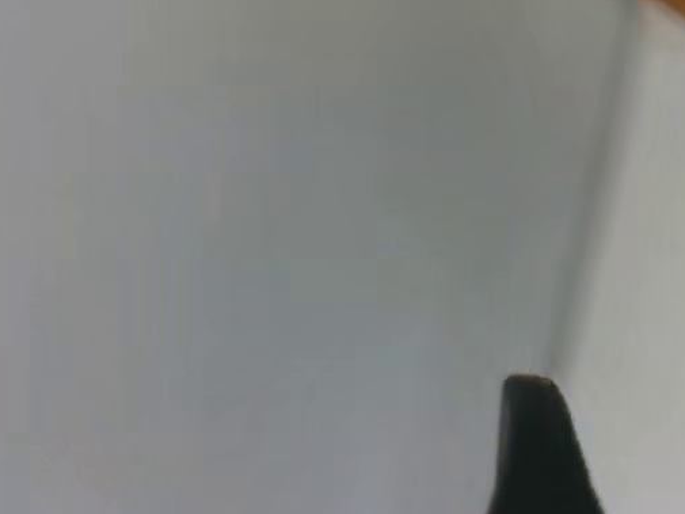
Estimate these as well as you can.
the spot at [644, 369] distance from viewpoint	22.1 inches
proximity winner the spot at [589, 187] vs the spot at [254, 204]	The spot at [254, 204]
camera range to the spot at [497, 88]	20.3 inches
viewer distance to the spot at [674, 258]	21.8 inches
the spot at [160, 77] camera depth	16.0 inches
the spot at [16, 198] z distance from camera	15.3 inches
